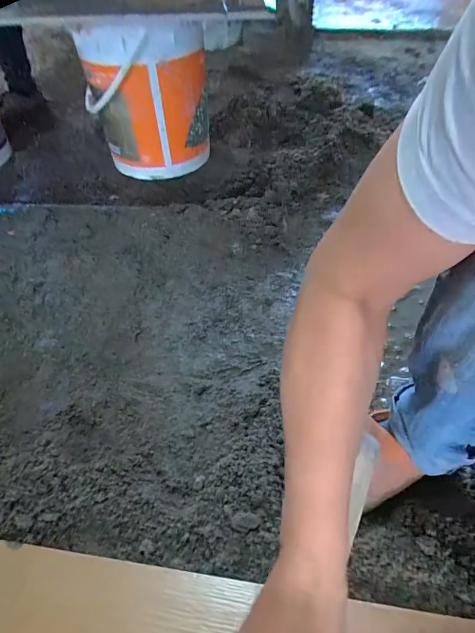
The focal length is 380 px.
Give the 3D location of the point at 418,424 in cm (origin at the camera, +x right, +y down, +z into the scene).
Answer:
(17.5, 10.4, 36.8)

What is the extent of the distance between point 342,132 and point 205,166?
1.153ft

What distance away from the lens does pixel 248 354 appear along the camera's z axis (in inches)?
25.84

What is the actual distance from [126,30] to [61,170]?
0.383 m

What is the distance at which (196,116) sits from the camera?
903 millimetres

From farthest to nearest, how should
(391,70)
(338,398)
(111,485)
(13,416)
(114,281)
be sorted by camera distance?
(391,70) → (114,281) → (13,416) → (111,485) → (338,398)

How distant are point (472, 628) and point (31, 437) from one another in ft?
1.828

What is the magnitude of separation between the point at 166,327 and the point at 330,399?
1.489 feet

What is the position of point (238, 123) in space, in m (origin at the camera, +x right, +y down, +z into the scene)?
(0.003, -0.541, 1.064)

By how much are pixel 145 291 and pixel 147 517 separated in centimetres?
42.5

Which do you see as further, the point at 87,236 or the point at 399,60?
the point at 399,60

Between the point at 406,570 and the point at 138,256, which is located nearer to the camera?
the point at 406,570

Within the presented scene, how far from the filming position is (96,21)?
2.332 ft

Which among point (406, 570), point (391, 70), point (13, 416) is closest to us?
point (406, 570)

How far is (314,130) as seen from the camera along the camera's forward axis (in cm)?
101.2

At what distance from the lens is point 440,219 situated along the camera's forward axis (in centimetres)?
20.8

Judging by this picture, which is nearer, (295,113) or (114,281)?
(114,281)

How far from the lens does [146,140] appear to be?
90.5 cm

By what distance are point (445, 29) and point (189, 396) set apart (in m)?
1.855

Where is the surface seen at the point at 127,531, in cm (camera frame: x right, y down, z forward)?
(-12.4, 24.3, 43.0)

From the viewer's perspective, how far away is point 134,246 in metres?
0.816

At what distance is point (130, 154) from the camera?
0.938m

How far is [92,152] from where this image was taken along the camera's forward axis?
1024 mm
